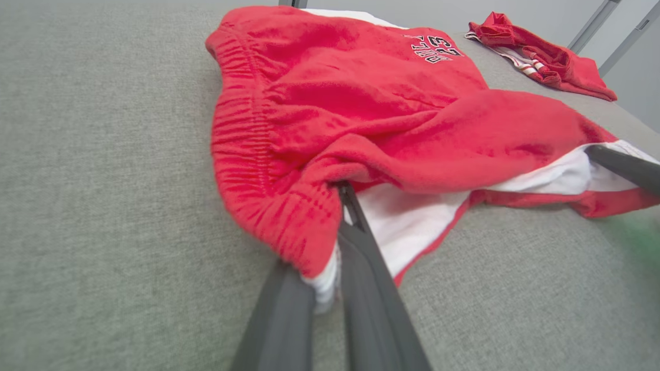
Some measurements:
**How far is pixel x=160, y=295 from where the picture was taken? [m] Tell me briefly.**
0.116 m, roughly.

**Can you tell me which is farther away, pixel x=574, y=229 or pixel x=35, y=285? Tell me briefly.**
Pixel x=574, y=229, by depth.

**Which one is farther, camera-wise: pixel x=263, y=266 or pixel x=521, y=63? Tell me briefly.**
The more distant is pixel x=521, y=63.

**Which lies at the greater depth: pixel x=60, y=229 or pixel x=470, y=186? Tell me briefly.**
My answer is pixel x=470, y=186.

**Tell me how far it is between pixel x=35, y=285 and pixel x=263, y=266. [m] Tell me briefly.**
It's about 0.083 m.

